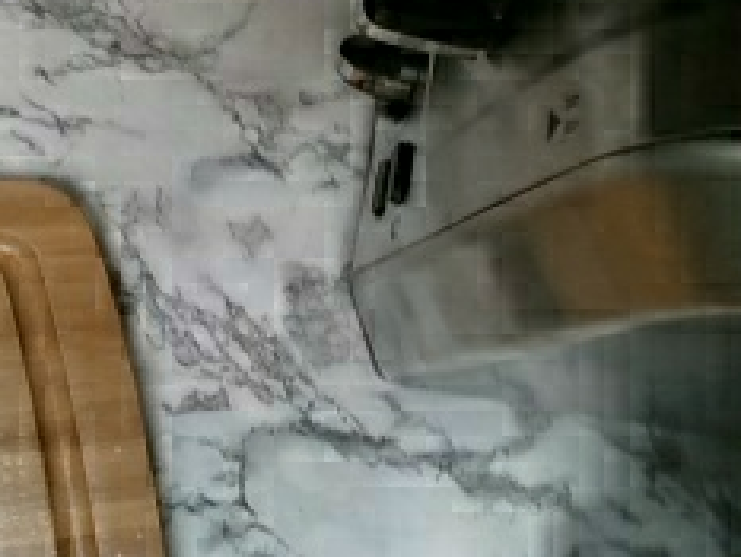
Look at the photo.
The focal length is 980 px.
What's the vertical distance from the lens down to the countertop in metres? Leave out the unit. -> 0.28
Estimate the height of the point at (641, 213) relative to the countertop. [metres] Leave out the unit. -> 0.16
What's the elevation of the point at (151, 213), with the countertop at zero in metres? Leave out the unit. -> 0.00
